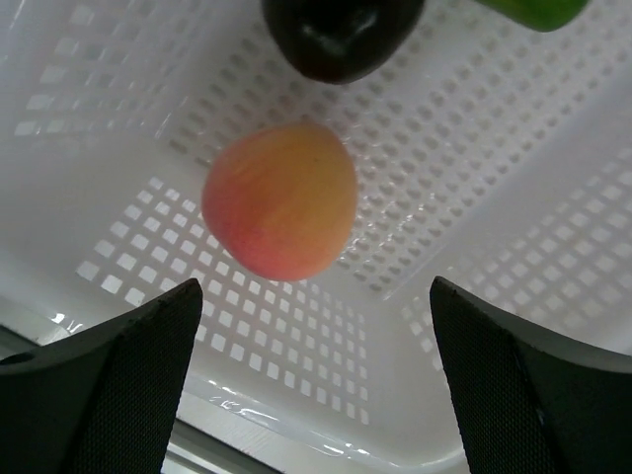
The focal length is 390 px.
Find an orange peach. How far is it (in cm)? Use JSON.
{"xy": [279, 195], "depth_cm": 16.3}
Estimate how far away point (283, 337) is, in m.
0.199
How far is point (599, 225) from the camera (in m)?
0.206
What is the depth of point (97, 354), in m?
0.080
